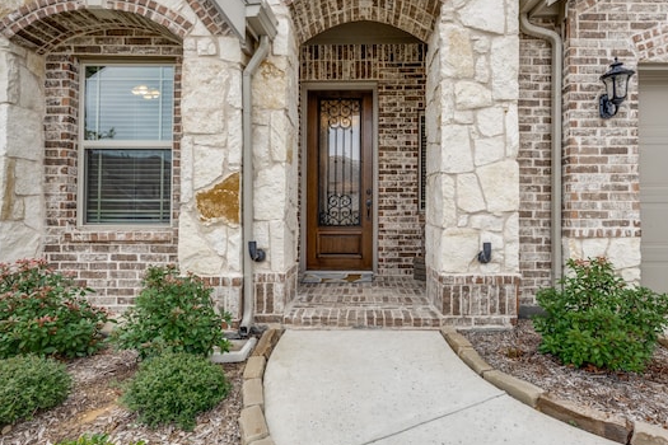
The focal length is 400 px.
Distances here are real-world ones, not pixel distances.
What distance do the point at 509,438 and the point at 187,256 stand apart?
2578 millimetres

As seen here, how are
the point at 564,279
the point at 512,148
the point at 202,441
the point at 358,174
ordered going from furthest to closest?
the point at 358,174 → the point at 512,148 → the point at 564,279 → the point at 202,441

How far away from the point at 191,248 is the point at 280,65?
1.67m

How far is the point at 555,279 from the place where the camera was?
3479 mm

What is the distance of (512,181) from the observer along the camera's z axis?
10.7 feet

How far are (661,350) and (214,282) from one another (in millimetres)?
3471

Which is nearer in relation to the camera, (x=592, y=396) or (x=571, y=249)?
(x=592, y=396)

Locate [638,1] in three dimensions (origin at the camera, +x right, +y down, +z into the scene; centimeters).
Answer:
(270, -196, 340)

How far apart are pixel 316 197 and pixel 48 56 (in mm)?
2925

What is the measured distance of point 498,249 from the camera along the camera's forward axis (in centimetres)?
328

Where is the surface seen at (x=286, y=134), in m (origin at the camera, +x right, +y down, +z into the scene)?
(-0.39, -0.75, 3.45)

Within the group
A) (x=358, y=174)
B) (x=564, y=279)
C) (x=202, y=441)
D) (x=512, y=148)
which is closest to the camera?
(x=202, y=441)

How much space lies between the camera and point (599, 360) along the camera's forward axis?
2.31 metres

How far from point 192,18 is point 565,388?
12.2 ft

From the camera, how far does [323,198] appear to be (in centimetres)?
518

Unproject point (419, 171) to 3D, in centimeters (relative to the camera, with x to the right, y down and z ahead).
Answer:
(107, -64, 494)

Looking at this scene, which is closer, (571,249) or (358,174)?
(571,249)

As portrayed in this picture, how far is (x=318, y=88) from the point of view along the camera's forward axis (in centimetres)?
506

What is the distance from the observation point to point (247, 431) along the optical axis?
6.33 feet

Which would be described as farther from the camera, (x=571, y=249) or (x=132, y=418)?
(x=571, y=249)

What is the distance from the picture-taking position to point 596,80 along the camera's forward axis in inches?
134

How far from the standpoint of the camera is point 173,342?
8.25 feet

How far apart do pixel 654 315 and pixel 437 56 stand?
101 inches
